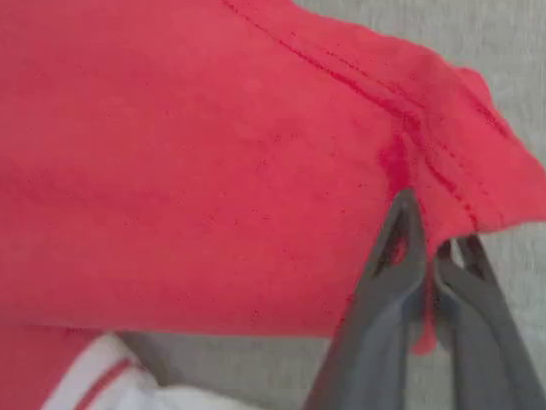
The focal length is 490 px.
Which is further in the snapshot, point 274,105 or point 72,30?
point 72,30

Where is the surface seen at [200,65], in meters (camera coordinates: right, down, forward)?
(-0.022, -0.045, 0.165)

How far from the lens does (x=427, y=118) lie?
0.435 ft

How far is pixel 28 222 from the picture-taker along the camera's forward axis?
0.554ft

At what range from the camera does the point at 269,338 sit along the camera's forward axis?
15.3 cm

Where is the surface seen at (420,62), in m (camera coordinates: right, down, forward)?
(0.043, -0.043, 0.139)

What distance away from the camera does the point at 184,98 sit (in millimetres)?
165

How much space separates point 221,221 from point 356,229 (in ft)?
0.133

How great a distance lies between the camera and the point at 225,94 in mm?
161

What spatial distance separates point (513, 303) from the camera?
0.135 meters

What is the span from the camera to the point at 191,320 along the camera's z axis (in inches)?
6.05

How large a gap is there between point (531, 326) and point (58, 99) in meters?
0.162

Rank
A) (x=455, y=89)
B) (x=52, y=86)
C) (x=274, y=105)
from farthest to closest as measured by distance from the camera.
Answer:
(x=52, y=86)
(x=274, y=105)
(x=455, y=89)

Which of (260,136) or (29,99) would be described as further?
(29,99)

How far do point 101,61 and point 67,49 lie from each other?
0.51 inches

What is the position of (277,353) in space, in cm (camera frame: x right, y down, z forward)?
(0.2, 4.3, 15.2)

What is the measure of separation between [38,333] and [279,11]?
0.393ft

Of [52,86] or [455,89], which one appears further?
[52,86]

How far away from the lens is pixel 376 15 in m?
0.159

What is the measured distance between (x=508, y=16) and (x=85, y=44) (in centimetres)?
14.1

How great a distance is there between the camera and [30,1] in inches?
7.25

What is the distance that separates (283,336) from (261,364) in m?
0.010

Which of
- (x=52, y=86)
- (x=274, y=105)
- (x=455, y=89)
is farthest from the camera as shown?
(x=52, y=86)
